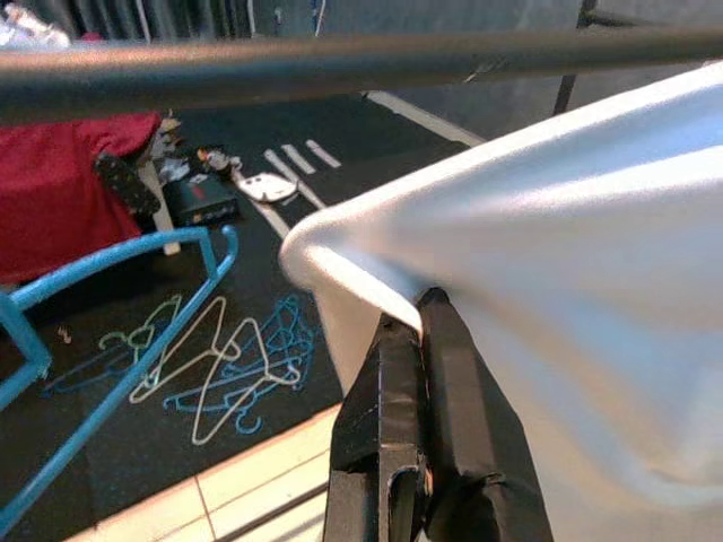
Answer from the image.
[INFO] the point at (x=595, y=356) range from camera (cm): 10.0
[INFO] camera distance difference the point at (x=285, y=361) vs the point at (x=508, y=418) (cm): 109.2
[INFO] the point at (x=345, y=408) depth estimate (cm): 7.4
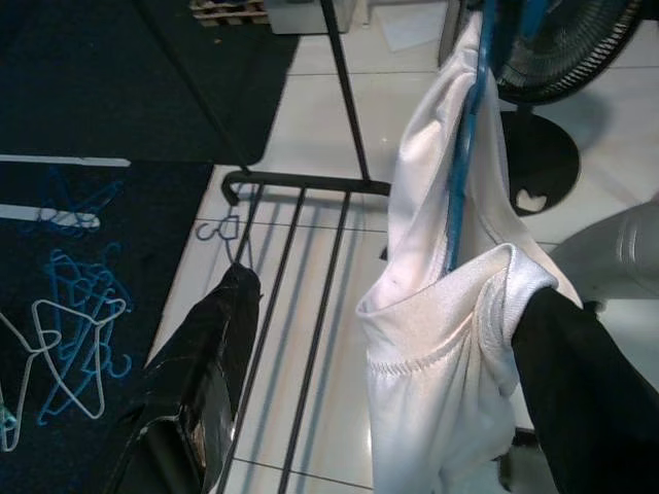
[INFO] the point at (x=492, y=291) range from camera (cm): 9.6
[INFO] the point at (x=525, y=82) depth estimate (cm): 80.4
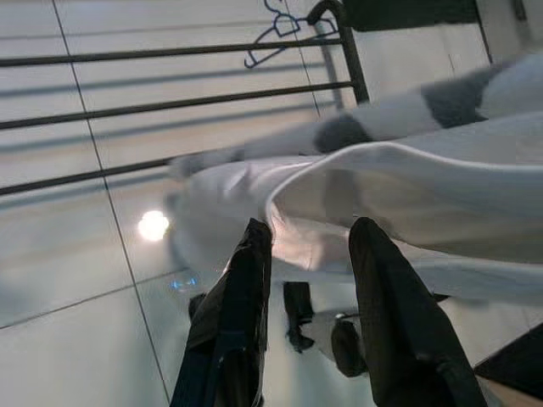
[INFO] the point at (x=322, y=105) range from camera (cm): 94.7
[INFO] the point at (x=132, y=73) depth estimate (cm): 75.9
